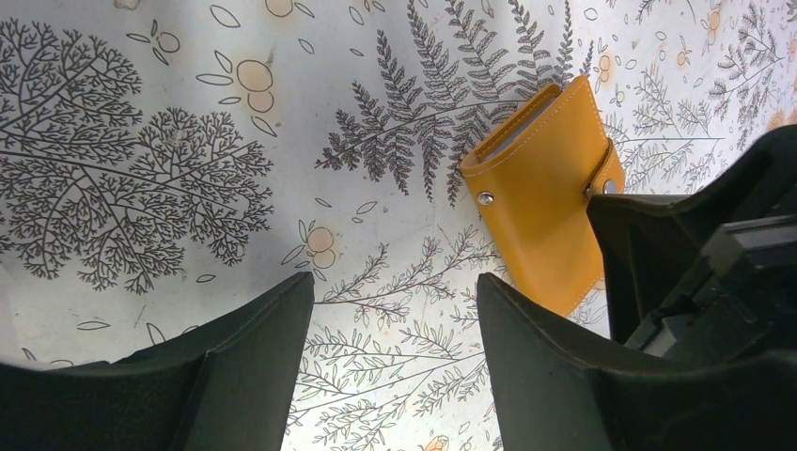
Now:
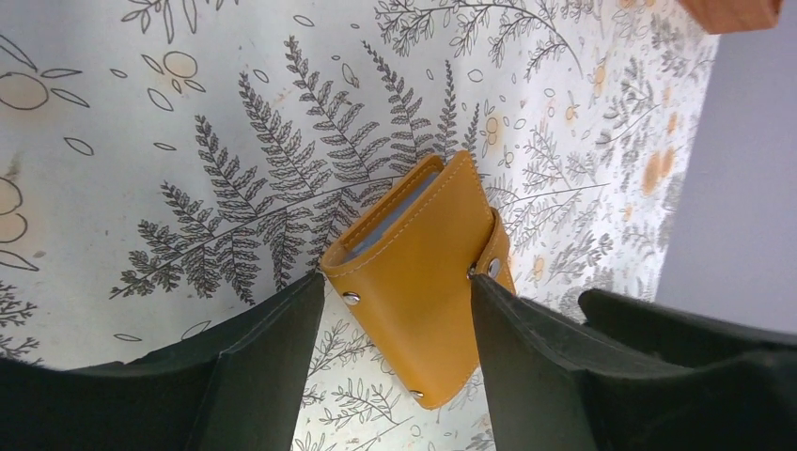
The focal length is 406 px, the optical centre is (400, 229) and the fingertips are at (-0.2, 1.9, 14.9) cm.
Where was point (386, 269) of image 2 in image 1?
[510, 180]
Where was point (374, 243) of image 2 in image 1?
[501, 151]
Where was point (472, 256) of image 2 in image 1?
[587, 177]
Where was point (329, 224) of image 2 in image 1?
[466, 135]
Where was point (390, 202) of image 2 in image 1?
[515, 122]
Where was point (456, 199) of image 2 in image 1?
[573, 119]
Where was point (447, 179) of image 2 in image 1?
[567, 99]
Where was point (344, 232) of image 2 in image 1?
[478, 144]
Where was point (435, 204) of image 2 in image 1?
[554, 123]
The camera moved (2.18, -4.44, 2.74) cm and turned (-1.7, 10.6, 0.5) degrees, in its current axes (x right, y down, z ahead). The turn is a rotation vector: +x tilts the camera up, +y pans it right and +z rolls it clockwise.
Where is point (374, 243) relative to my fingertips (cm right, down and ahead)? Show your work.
In image 1: (501, 151)
Lens distortion: small
Corrected for the turn = (501, 151) rotated by (1.7, -10.6, -0.5) degrees = (424, 140)
Shift in y = 140 - 243 = -103 px
Pixels from centre = 140 - 229 = -89 px
Depth = (focal length * move down - pixels from centre * move ahead) / shift = (406 * (-4.44) - (-89) * 2.74) / (-103) = (-1802.64 - (-243.86)) / (-103) = -1558.78 / (-103) = 15.1 cm
Right of the camera = (x - centre x) * depth / focal length = (374 - 400) * 15.1 / 406 = -1.0 cm
Down from the camera = (y - centre y) * depth / focal length = (243 - 229) * 15.1 / 406 = 0.5 cm
Offset = (right, down, depth) - fingertips = (-1.0, 0.5, 15.1) - (-0.2, 1.9, 14.9) = (-0.8, -1.4, 0.2) cm
Between the fingers? maybe
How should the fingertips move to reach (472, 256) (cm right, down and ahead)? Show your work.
In image 1: (587, 177)
Lens distortion: small
Corrected for the turn = (587, 177) rotated by (1.7, -10.6, -0.5) degrees = (502, 167)
Shift in y = 167 - 256 = -89 px
Pixels from centre = 167 - 229 = -62 px
Depth = (focal length * move down - pixels from centre * move ahead) / shift = (406 * (-4.44) - (-62) * 2.74) / (-89) = (-1802.64 - (-169.88)) / (-89) = -1632.76 / (-89) = 18.3 cm
Right of the camera = (x - centre x) * depth / focal length = (472 - 400) * 18.3 / 406 = 3.2 cm
Down from the camera = (y - centre y) * depth / focal length = (256 - 229) * 18.3 / 406 = 1.2 cm
Offset = (right, down, depth) - fingertips = (3.2, 1.2, 18.3) - (-0.2, 1.9, 14.9) = (3.4, -0.7, 3.4) cm
Between the fingers? no
